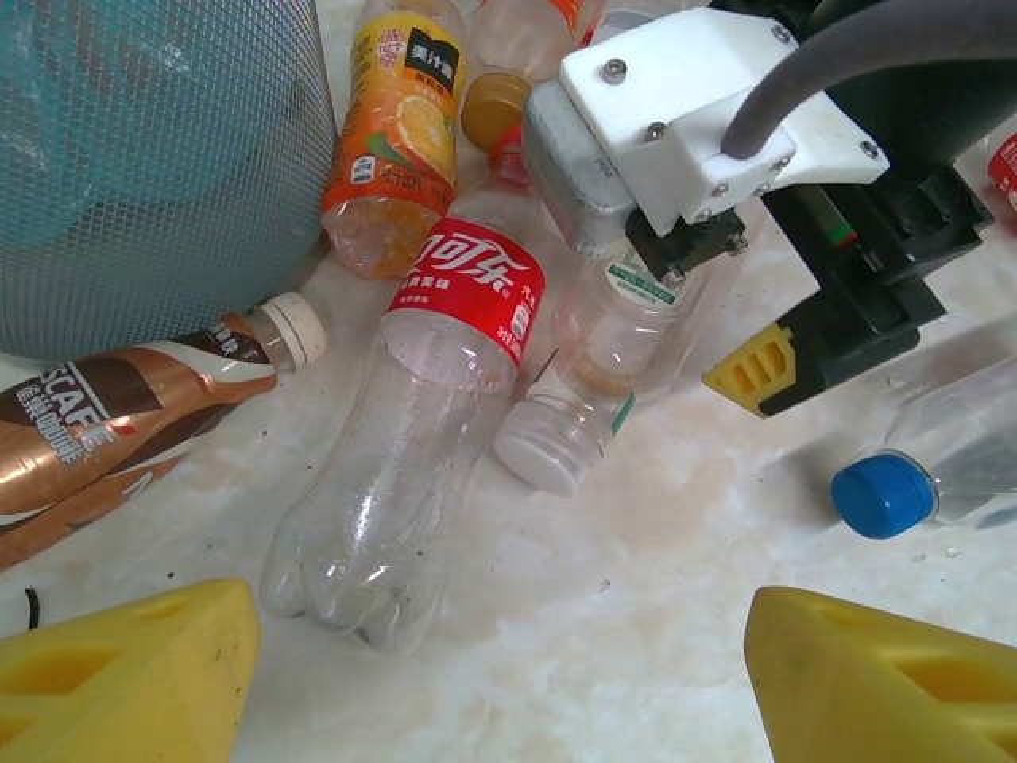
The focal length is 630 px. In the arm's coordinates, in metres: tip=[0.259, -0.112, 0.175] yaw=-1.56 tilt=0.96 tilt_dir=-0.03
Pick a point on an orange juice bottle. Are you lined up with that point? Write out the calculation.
Orange juice bottle: pixel (390, 189)
Going straight down, the gripper lands at: (478, 682)
Gap right in the image ≈ -0.042 m
Gap up in the image ≈ 0.184 m
Image right, in the arm's axes = (cos(yaw), sin(yaw)) = (cos(-1.56), sin(-1.56)) = (0.011, -1.000)
Image up, in the arm's axes = (-sin(yaw), cos(yaw)) = (1.000, 0.011)
Move = gap right × image right + gap up × image up = -0.042 × (0.011, -1.000) + 0.184 × (1.000, 0.011) = (0.184, 0.044) m
Target = tip + move = (0.259, -0.112) + (0.184, 0.044) = (0.443, -0.068) m
Length of the move = √(0.184² + 0.044²) = 0.189 m
Lined up (within 0.02 m)? 0.189 ≥ 0.02, so no
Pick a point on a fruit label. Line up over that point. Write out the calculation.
Fruit label: pixel (407, 62)
Going straight down, the gripper lands at: (478, 682)
Gap right in the image ≈ -0.041 m
Gap up in the image ≈ 0.267 m
Image right, in the arm's axes = (cos(yaw), sin(yaw)) = (cos(-1.56), sin(-1.56)) = (0.011, -1.000)
Image up, in the arm's axes = (-sin(yaw), cos(yaw)) = (1.000, 0.011)
Move = gap right × image right + gap up × image up = -0.041 × (0.011, -1.000) + 0.267 × (1.000, 0.011) = (0.267, 0.044) m
Target = tip + move = (0.259, -0.112) + (0.267, 0.044) = (0.526, -0.068) m
Length of the move = √(0.267² + 0.044²) = 0.271 m
Lined up already (within 0.02 m)? 0.271 ≥ 0.02, so no
